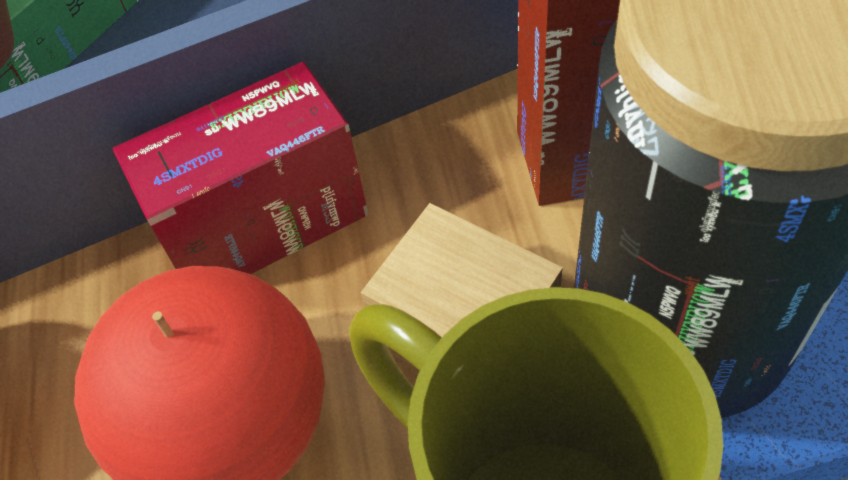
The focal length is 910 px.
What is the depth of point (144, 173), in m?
0.299
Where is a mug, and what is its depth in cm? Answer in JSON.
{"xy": [545, 391], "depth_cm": 25.6}
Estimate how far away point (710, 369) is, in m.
0.258
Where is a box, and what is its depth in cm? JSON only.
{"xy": [248, 175], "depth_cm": 29.8}
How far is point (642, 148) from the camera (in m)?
0.201
